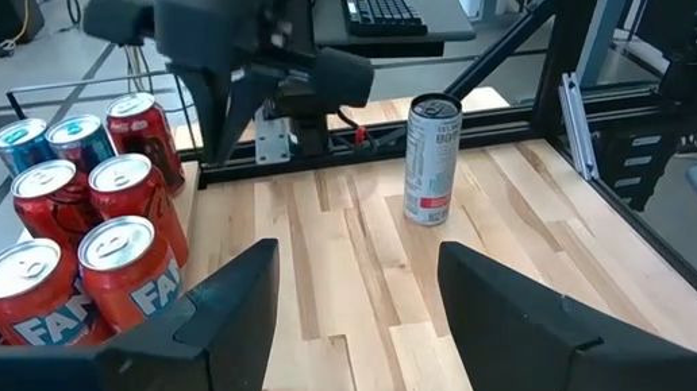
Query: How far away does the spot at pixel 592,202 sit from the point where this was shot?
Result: Maybe 0.578 m.
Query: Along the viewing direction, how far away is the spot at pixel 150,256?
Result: Estimated at 0.309 m.
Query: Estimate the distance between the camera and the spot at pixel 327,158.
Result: The camera is 0.645 m from the spot at pixel 327,158.
